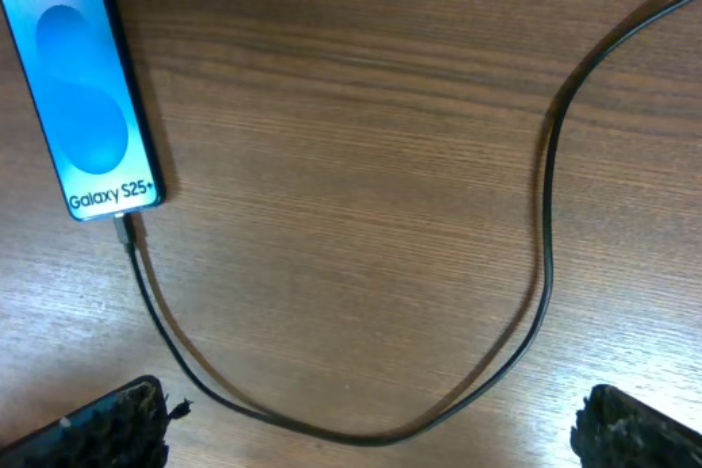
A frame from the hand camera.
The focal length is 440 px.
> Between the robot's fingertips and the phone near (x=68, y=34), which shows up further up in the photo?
the phone near (x=68, y=34)
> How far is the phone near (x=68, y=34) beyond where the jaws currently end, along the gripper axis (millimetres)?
~229 mm
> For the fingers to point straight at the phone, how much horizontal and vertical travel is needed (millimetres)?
196 mm to the left, 76 mm up
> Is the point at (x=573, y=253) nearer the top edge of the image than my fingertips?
yes
